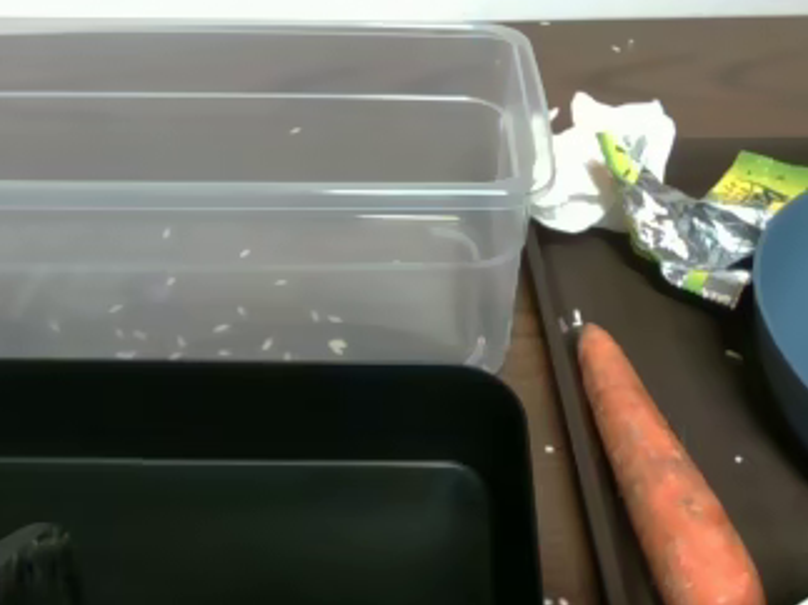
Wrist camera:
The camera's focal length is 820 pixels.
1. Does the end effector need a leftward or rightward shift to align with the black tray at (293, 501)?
left
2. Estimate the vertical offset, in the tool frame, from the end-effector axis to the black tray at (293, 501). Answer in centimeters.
11.5 down
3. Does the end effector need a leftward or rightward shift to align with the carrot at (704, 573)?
right
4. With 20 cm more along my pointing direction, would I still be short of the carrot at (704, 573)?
No
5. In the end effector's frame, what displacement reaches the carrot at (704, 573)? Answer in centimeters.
6.7 right / 10.4 down / 9.8 forward
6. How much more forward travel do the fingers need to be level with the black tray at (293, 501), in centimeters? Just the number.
14.0
